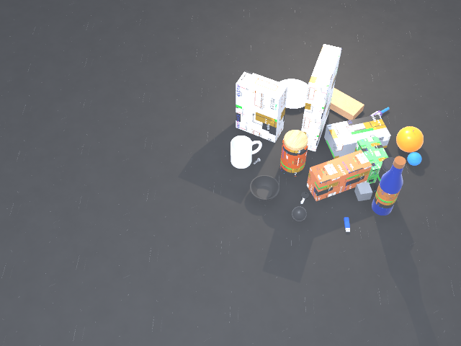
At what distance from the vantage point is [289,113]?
1893mm

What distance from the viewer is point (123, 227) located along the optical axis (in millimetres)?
1639

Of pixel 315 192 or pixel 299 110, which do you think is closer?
pixel 315 192

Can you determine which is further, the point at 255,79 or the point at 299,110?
the point at 299,110

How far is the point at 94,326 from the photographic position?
1465 millimetres

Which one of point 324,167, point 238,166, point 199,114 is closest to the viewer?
point 324,167

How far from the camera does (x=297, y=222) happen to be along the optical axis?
1.65 metres

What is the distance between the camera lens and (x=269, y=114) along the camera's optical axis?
1.73 metres

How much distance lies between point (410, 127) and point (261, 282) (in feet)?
2.26

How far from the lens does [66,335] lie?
1451mm

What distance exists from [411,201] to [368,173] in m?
0.16

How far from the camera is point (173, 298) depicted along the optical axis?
1.51 m

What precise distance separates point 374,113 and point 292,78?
0.31m

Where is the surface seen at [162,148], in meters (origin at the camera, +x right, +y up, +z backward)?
(-0.220, 0.080, -1.810)

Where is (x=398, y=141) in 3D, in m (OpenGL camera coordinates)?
(0.530, 0.099, -1.764)

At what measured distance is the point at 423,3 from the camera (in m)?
2.23

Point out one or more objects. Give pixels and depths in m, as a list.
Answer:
- bottle (389,188): 1.546 m

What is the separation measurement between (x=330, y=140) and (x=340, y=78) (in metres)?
0.32
